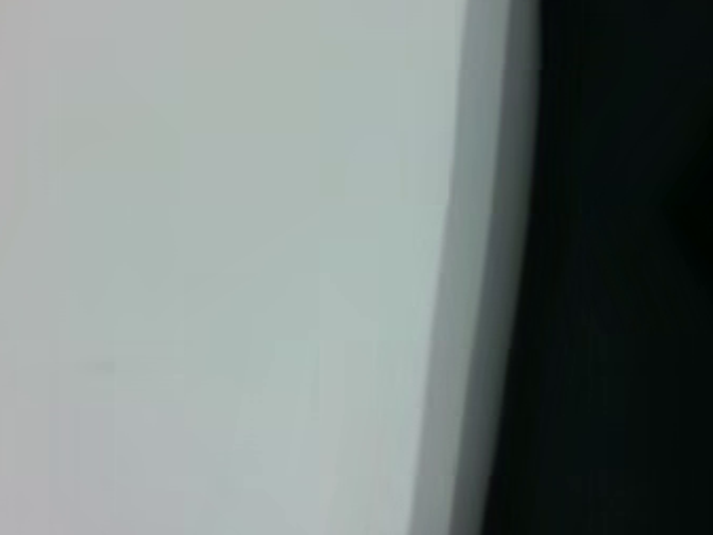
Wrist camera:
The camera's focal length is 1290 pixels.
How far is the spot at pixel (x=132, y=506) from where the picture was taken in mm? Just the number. 175
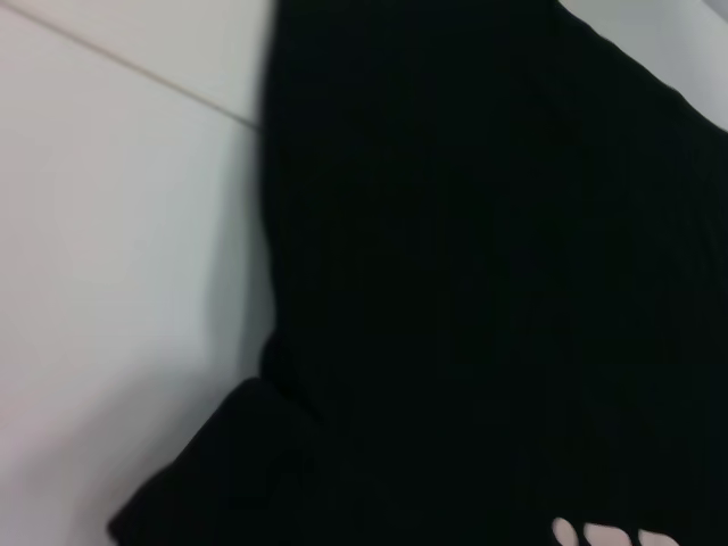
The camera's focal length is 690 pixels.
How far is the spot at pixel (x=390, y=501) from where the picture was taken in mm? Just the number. 258
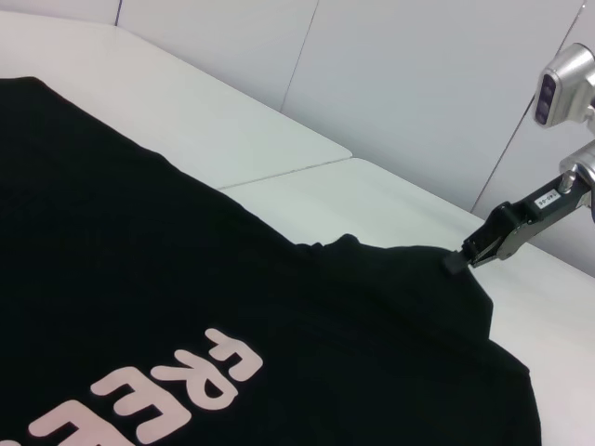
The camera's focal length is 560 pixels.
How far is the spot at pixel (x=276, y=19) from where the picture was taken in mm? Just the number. 921
